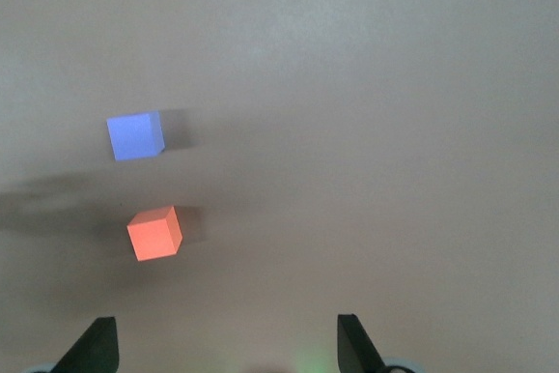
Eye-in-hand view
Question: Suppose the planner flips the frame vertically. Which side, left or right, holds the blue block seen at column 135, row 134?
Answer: left

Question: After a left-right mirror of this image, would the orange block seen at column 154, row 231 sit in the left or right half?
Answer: right

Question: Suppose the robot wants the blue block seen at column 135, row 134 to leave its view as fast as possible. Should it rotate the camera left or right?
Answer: right

